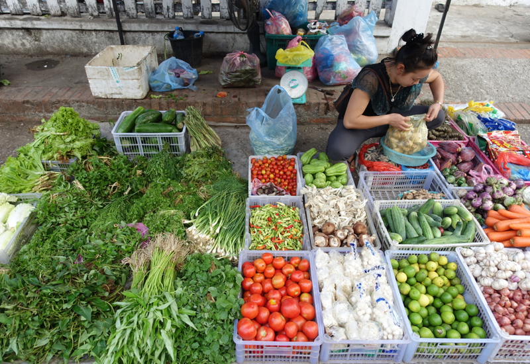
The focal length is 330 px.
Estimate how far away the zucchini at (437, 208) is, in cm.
286.1
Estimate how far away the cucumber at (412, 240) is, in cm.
255.1
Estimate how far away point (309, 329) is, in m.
2.01
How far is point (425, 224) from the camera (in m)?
2.65
